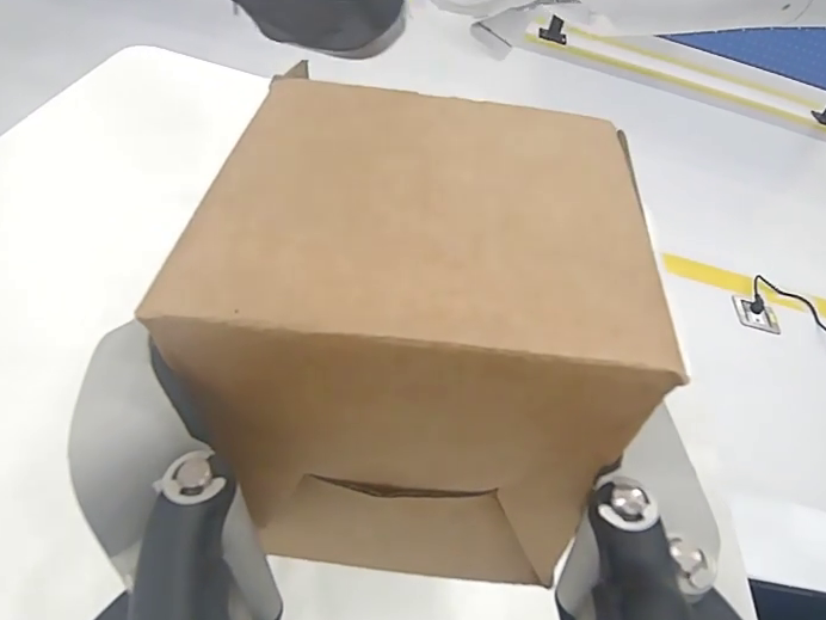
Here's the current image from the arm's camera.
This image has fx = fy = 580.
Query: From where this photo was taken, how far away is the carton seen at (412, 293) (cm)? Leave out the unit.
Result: 8.7
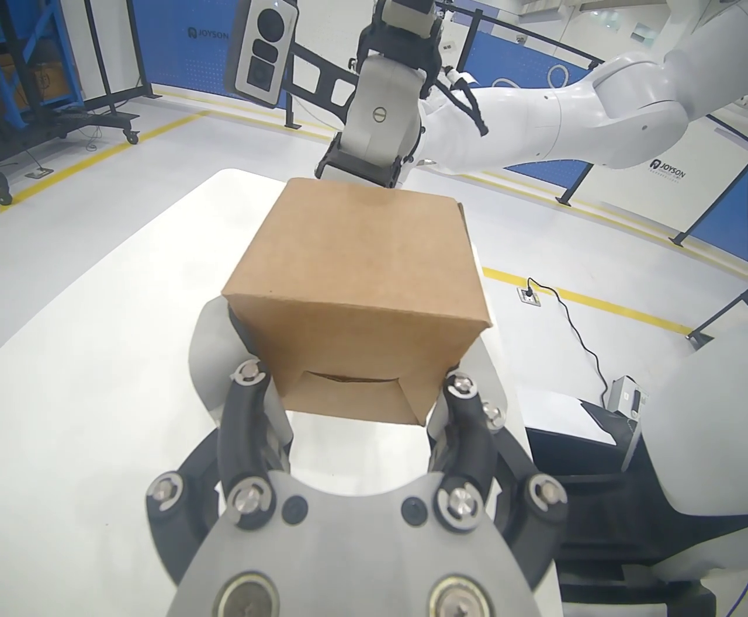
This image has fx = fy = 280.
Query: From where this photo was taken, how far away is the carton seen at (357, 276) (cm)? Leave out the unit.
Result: 8.9
